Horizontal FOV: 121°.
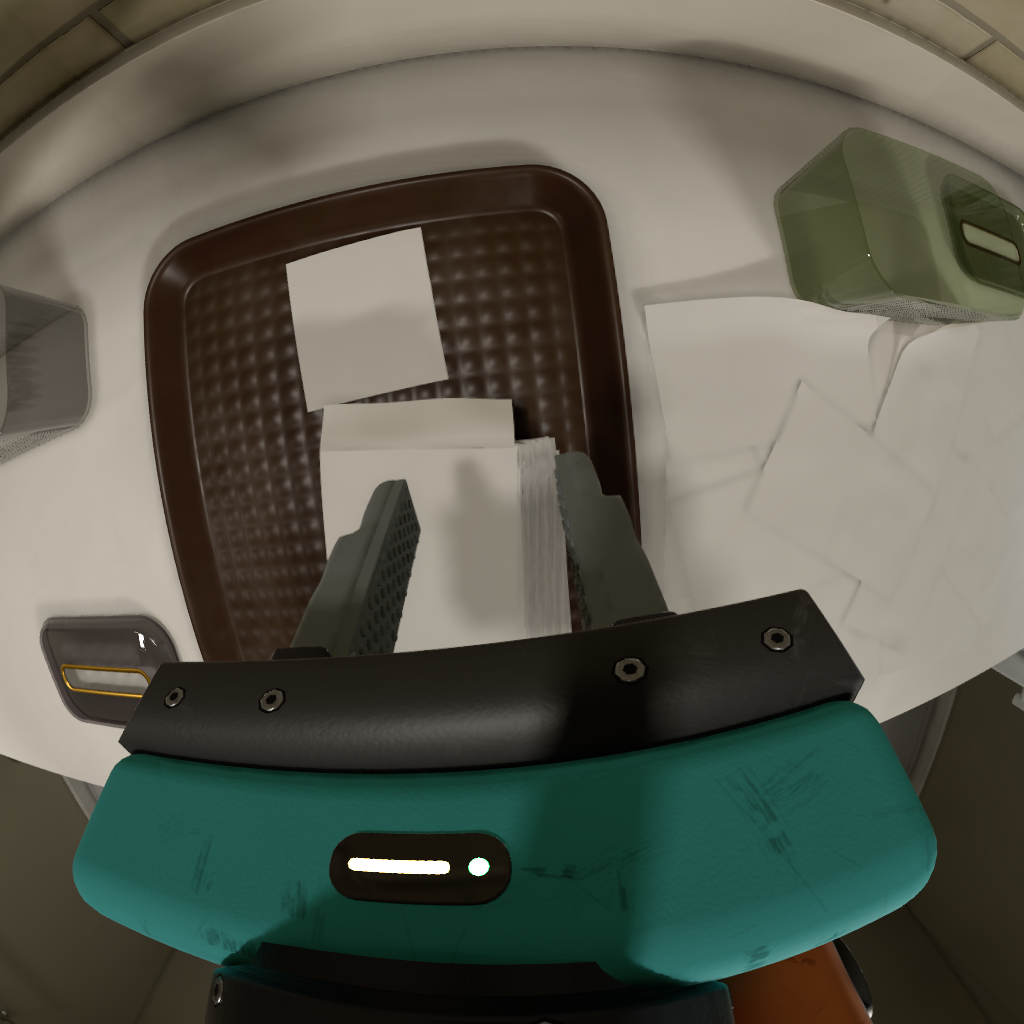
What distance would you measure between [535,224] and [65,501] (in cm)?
41.6

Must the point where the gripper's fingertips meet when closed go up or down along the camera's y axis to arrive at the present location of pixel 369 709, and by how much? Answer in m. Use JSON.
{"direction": "down", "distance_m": 0.032}

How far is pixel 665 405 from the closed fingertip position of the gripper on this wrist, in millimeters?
177

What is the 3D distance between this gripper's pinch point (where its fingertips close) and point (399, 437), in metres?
0.096

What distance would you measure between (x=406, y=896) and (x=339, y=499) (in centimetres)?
21.7

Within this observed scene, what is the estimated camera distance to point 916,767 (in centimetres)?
141.9

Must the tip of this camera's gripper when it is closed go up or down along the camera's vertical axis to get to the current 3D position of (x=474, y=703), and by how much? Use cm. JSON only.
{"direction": "down", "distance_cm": 3.0}

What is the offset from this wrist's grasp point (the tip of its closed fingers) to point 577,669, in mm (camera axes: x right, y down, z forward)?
(17, 26, -92)

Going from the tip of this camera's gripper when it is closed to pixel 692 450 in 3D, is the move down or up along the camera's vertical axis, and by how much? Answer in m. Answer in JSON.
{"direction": "up", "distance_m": 0.033}

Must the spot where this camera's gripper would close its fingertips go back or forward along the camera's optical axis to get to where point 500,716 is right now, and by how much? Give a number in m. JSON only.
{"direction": "back", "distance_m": 0.097}

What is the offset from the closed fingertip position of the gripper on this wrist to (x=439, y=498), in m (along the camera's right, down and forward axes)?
(-0.026, -0.001, 0.082)

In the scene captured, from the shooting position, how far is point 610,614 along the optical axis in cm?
8.4

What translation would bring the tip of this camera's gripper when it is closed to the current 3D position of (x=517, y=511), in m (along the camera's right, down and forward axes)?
(0.011, 0.006, 0.086)

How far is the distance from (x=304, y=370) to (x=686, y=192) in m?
0.271

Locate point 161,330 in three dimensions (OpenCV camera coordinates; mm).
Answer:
(-233, -121, 249)

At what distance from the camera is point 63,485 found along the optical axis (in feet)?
0.914

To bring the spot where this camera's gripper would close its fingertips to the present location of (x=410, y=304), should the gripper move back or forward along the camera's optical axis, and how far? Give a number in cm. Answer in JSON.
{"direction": "forward", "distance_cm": 11.1}

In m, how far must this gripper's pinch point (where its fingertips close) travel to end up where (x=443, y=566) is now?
0.097

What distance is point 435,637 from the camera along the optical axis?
0.811 ft

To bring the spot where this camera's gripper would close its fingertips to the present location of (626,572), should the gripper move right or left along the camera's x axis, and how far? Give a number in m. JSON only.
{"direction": "right", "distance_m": 0.031}
